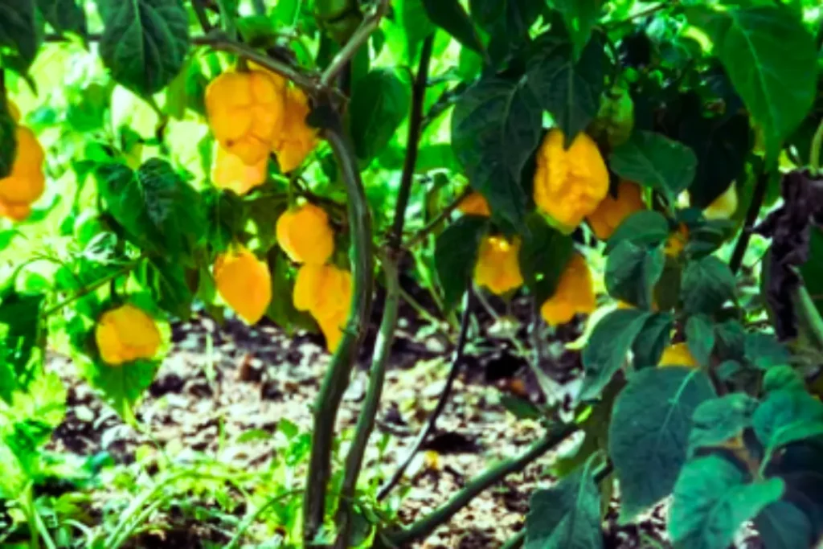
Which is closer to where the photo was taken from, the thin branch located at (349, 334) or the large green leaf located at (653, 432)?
the large green leaf

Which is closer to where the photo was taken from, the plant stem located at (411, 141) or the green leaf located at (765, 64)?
the green leaf

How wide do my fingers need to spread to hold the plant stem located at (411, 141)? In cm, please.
~0.7 cm

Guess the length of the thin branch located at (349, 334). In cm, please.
~25.2 cm

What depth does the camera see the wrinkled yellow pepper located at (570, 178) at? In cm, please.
~87.2 cm

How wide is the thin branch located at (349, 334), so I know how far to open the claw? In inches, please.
~0.5 in

